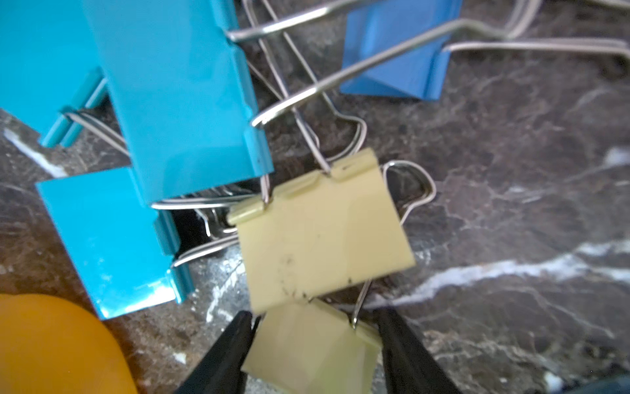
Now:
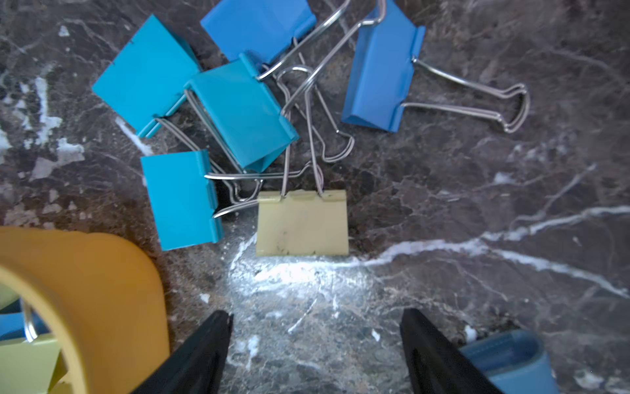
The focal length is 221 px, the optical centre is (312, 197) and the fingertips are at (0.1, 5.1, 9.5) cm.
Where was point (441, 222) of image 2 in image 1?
[510, 236]
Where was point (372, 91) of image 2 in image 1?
[392, 30]
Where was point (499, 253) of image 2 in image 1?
[605, 273]
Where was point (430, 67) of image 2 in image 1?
out of view
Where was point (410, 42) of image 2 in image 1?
out of view
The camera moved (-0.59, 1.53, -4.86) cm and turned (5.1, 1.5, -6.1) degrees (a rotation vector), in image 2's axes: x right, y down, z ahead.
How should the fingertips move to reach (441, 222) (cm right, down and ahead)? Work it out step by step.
In image 1: (510, 236)
Lens distortion: small
Corrected for the turn = (510, 236) rotated by (-5.1, -1.5, 6.1) degrees = (498, 276)
Disparity in x = 498 - 441 = 57 px
Pixels from centre = 498 - 312 = 186 px
Depth = (focal length * move right - pixels from centre * move ahead) / disparity = (221 * (-0.59) - 186 * (-4.86)) / 57 = (-130.39 - (-903.96)) / 57 = 773.57 / 57 = 13.6 cm
Right of the camera = (x - centre x) * depth / focal length = (441 - 312) * 13.6 / 221 = 7.9 cm
Down from the camera = (y - centre y) * depth / focal length = (222 - 197) * 13.6 / 221 = 1.5 cm
Offset = (right, down, depth) - fingertips = (7.9, 1.5, 13.6) - (0.1, 5.1, 9.5) = (7.8, -3.6, 4.1) cm
Between the fingers? no
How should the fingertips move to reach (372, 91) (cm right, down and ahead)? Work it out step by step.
In image 1: (392, 30)
Lens distortion: small
Corrected for the turn = (392, 30) rotated by (-5.1, -1.5, 6.1) degrees = (396, 69)
Disparity in x = 396 - 372 = 24 px
Pixels from centre = 396 - 312 = 84 px
Depth = (focal length * move right - pixels from centre * move ahead) / disparity = (221 * (-0.59) - 84 * (-4.86)) / 24 = (-130.39 - (-408.24)) / 24 = 277.85 / 24 = 11.6 cm
Right of the camera: about 3.2 cm
Down from the camera: about -5.2 cm
Offset = (right, down, depth) - fingertips = (3.2, -5.2, 11.6) - (0.1, 5.1, 9.5) = (3.1, -10.3, 2.1) cm
Between the fingers? no
